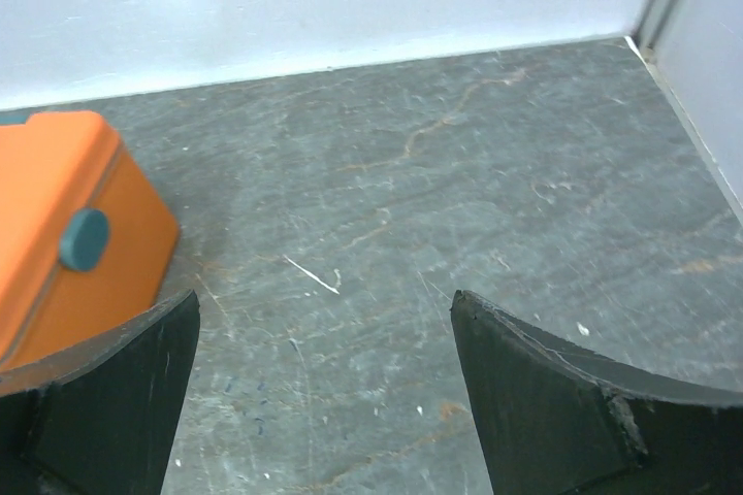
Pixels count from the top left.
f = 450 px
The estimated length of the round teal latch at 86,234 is 1.9 inches.
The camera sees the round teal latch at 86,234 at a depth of 12.5 inches.
